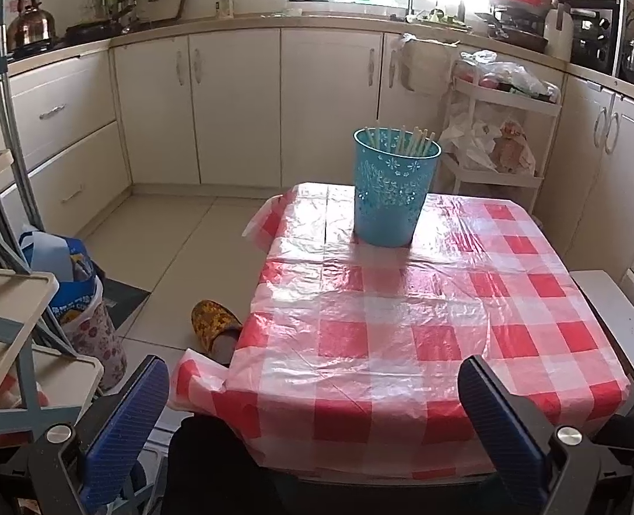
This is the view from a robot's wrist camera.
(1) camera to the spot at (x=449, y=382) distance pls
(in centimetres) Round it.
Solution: 35 cm.
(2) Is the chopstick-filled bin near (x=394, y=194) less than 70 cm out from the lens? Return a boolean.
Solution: True
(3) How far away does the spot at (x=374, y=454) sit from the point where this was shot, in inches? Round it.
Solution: 13 in.
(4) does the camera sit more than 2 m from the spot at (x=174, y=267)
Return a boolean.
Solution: False
